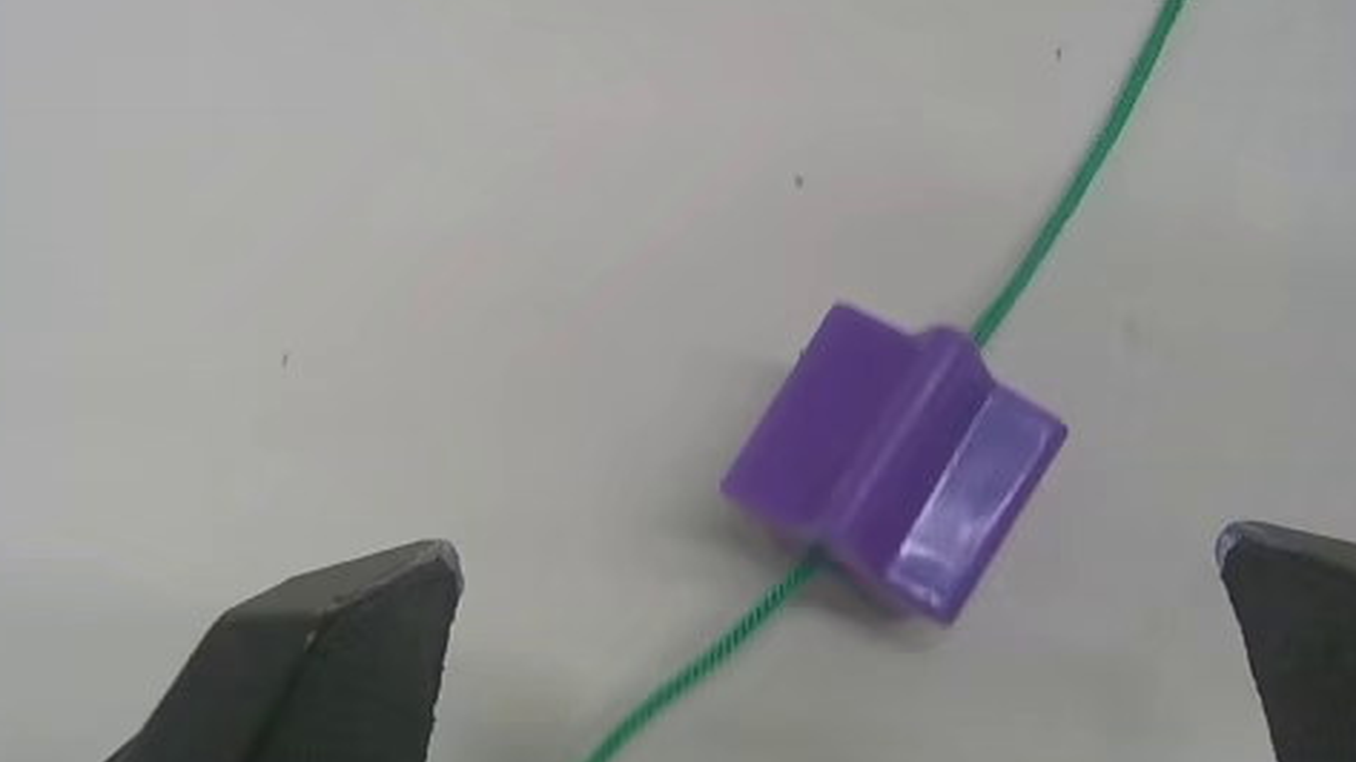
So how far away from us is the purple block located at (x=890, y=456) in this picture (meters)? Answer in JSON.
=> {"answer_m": 0.132}
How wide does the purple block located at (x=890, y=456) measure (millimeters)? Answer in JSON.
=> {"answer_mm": 32}
